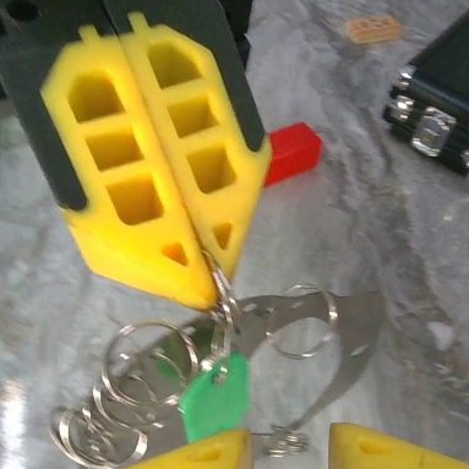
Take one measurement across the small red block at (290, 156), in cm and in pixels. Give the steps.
True size ≈ 3.9 cm
Edges: (280, 128), (297, 173)
Apparent size = √((297 - 280)² + (173 - 128)²) = 48 px
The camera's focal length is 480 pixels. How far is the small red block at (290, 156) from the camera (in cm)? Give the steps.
Distance = focal length × true size / apparent size = 480 × 3.9 / 48 = 39.0 cm
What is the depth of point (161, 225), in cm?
10.8
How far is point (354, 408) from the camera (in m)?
0.297
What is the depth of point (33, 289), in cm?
31.6
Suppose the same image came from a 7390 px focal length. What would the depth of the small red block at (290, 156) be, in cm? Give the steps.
Distance = focal length × true size / apparent size = 7390 × 3.9 / 48 = 600.4 cm
